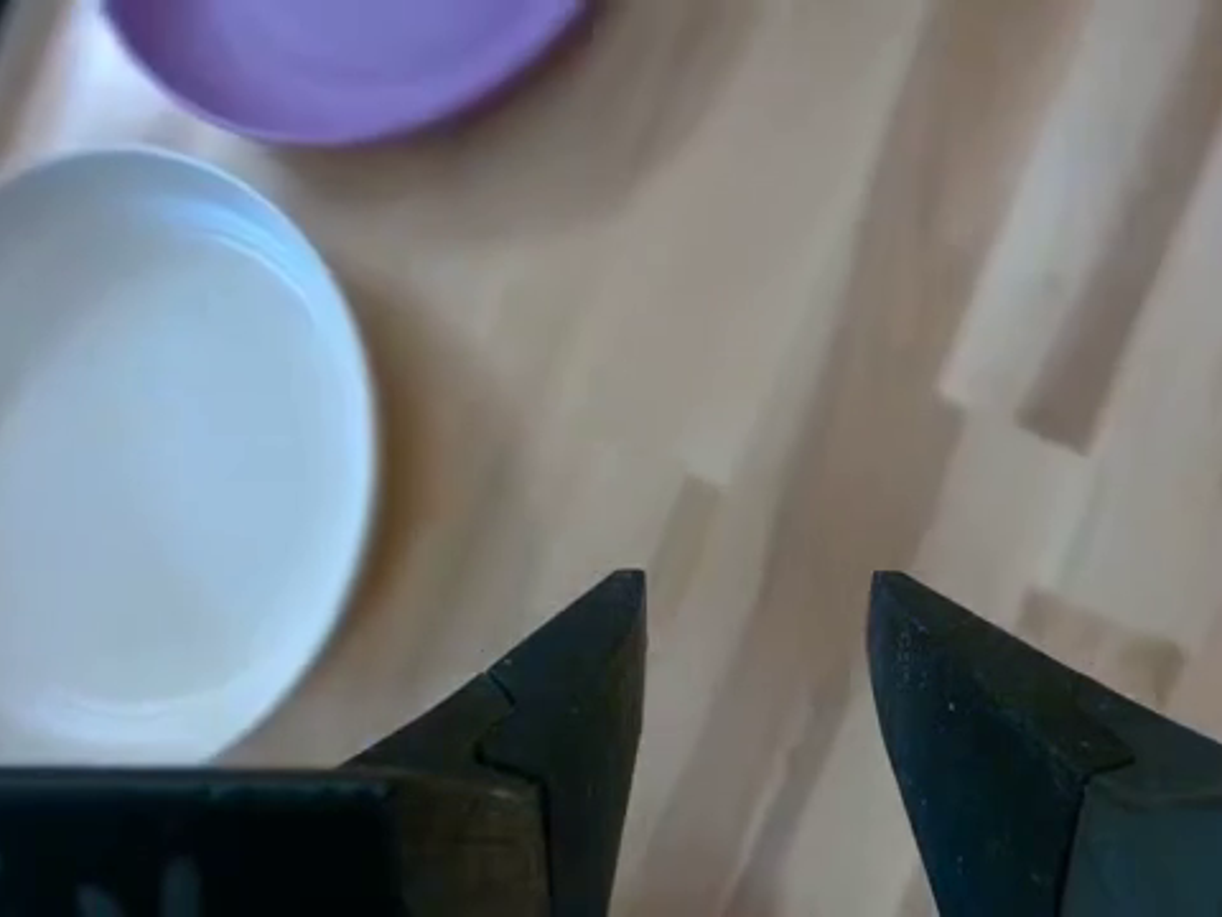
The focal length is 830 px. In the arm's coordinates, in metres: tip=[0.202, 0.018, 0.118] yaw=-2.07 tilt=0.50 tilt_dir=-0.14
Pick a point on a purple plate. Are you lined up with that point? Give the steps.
Purple plate: pixel (306, 72)
Where the gripper would land: (815, 585)
Offset right in the image ≈ -0.163 m
Offset up in the image ≈ 0.167 m
Image right, in the arm's axes = (cos(yaw), sin(yaw)) = (cos(-2.07), sin(-2.07)) = (-0.479, -0.878)
Image up, in the arm's axes = (-sin(yaw), cos(yaw)) = (0.878, -0.479)
Move = offset right × image right + offset up × image up = -0.163 × (-0.479, -0.878) + 0.167 × (0.878, -0.479) = (0.225, 0.063) m
Goal = tip + move = (0.202, 0.018) + (0.225, 0.063) = (0.427, 0.081) m
Length of the move = √(0.225² + 0.063²) = 0.234 m
Lined up (within 0.02 m)? 0.234 ≥ 0.02, so no
